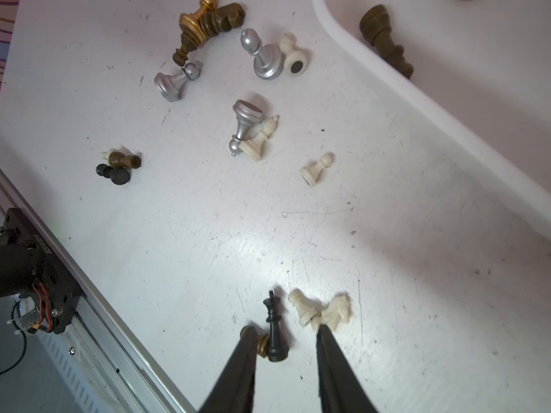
Check: the brown pawn at 374,23 lies to the left of the end effector?
[A] Yes [B] No
Answer:
B
Do the fingers need to come up or go down in the wrist cam's view to aim at the brown pawn at 374,23?
[A] down [B] up
Answer:
B
Along the approach axis, how far is the brown pawn at 374,23 ahead of the jaws?
[A] 42.8 centimeters [B] 6.6 centimeters [C] 23.0 centimeters [D] 12.3 centimeters
Answer:
D
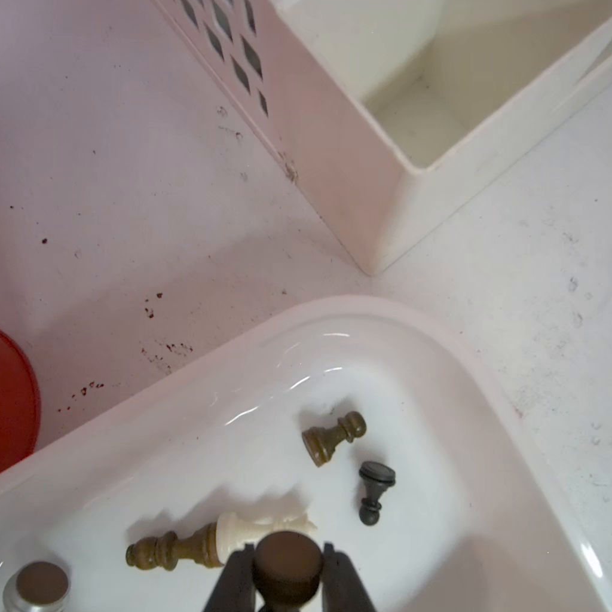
Check: the white storage box at 396,95 lies to the left of the end effector?
[A] Yes [B] No
Answer:
B
Do the fingers need to come up or go down in the wrist cam's view to aim at the white storage box at 396,95?
[A] up [B] down
Answer:
A
Along the approach axis, how far is the white storage box at 396,95 ahead of the jaws?
[A] 29.1 centimeters [B] 16.3 centimeters
Answer:
B
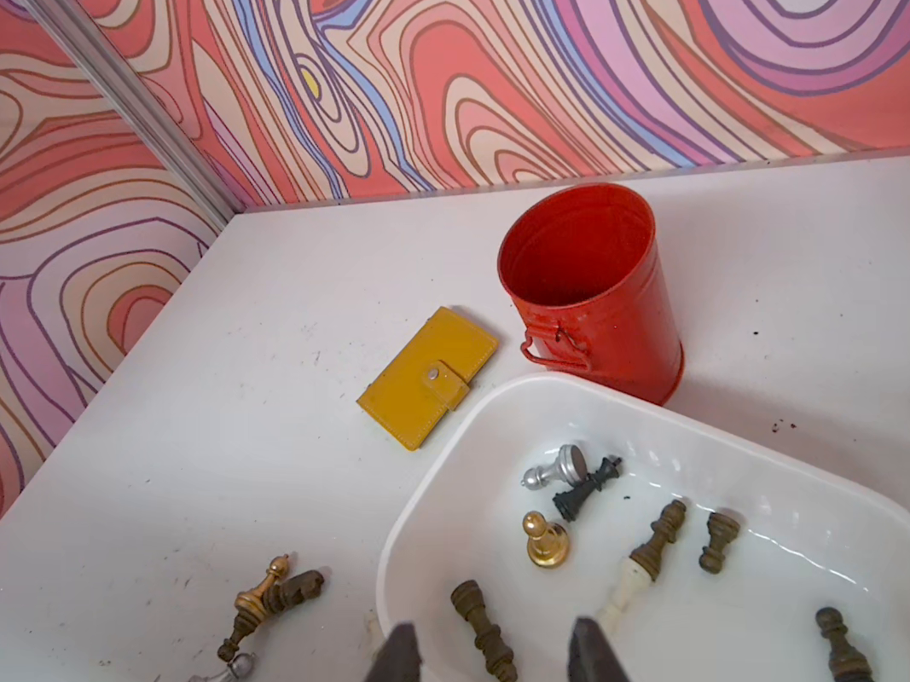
Check: the red cup lies to the left of the end effector?
[A] Yes [B] No
Answer:
B
Along the approach axis, how far is the red cup ahead of the jaws?
[A] 148.8 centimeters [B] 31.1 centimeters [C] 52.4 centimeters [D] 88.4 centimeters
Answer:
B
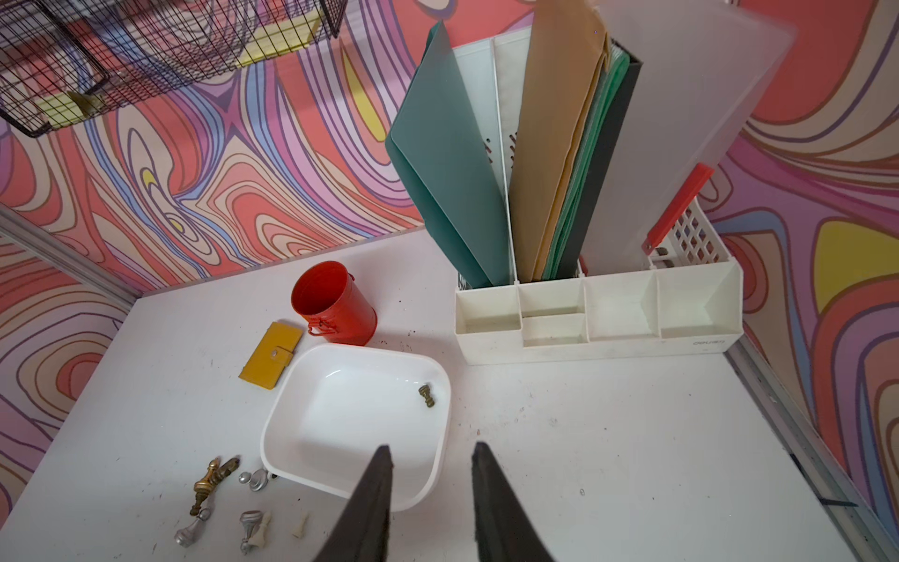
Check: the red cup lies to the left of the end effector?
[A] No [B] Yes
Answer:
B
Along the approach axis, how far is the red cup ahead of the jaws?
[A] 33.1 centimeters [B] 17.5 centimeters [C] 9.3 centimeters
Answer:
A
